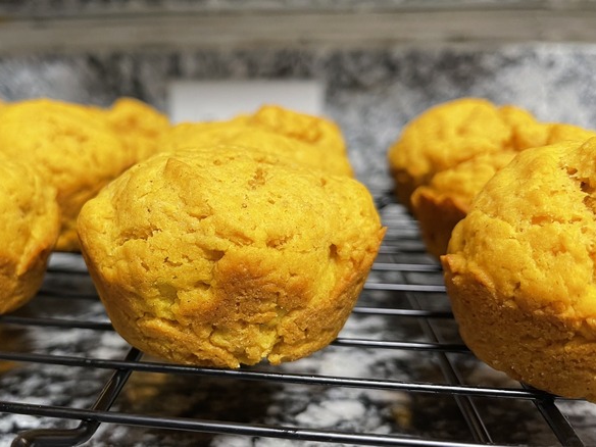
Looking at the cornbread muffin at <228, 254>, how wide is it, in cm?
6.9 cm
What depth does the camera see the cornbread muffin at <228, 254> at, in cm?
18.9 cm
